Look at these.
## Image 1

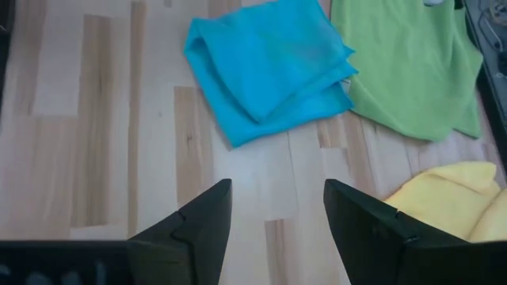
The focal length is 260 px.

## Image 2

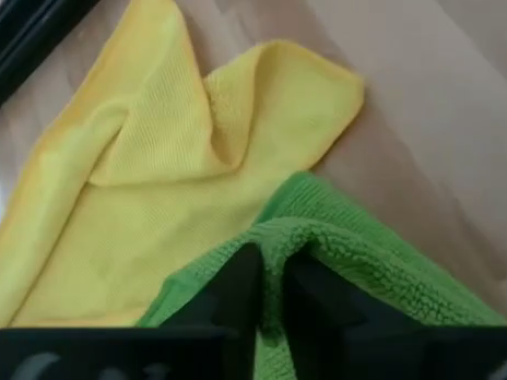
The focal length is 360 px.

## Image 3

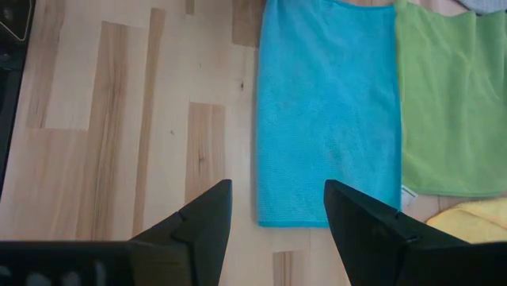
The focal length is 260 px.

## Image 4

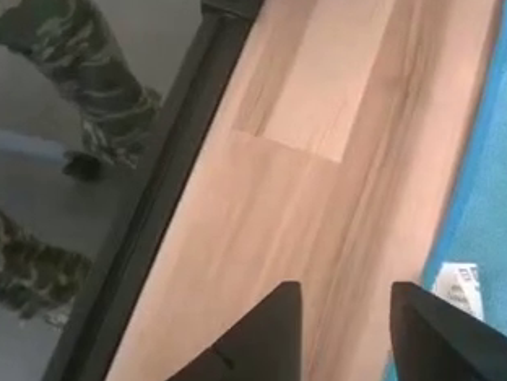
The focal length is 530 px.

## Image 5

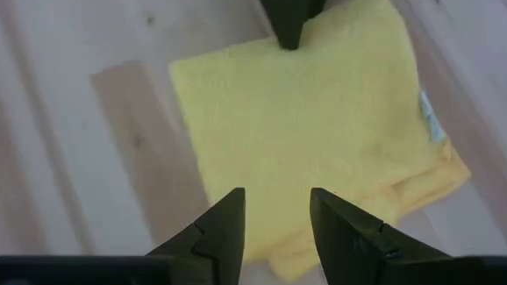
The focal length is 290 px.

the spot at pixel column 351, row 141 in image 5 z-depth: 19.5 cm
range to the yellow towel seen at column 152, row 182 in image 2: 20.6 cm
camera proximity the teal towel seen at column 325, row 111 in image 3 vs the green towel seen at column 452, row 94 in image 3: The teal towel
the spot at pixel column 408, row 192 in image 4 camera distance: 20.5 cm
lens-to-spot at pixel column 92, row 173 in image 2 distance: 23.0 cm
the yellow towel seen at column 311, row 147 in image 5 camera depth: 19.3 cm
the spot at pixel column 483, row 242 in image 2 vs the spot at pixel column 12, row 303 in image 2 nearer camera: The spot at pixel column 483, row 242 in image 2
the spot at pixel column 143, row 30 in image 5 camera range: 21.8 cm
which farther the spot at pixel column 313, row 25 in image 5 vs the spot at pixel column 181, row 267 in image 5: The spot at pixel column 313, row 25 in image 5
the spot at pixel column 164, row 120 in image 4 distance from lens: 21.8 cm
